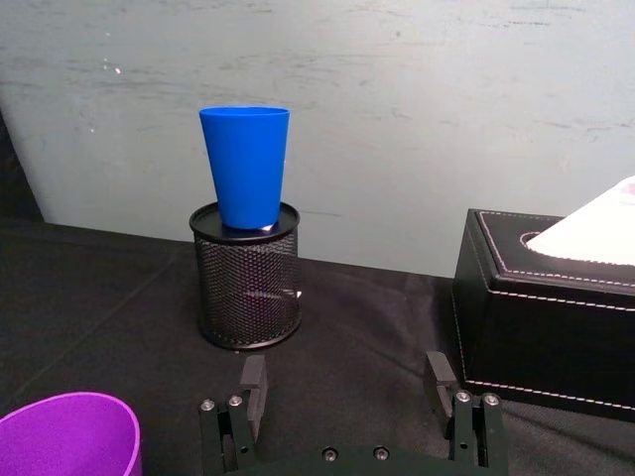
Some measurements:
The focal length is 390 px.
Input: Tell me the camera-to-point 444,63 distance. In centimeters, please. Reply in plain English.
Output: Close to 56.9 centimetres.
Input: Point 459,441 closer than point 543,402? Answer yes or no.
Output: yes
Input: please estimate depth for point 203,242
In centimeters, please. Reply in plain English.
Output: Estimated at 27.7 centimetres.
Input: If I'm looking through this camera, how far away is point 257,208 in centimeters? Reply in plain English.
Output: Estimated at 27.9 centimetres.
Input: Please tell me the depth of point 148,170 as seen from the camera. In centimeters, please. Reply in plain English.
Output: Approximately 78.2 centimetres.
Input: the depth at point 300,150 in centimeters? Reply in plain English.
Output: Close to 68.1 centimetres.
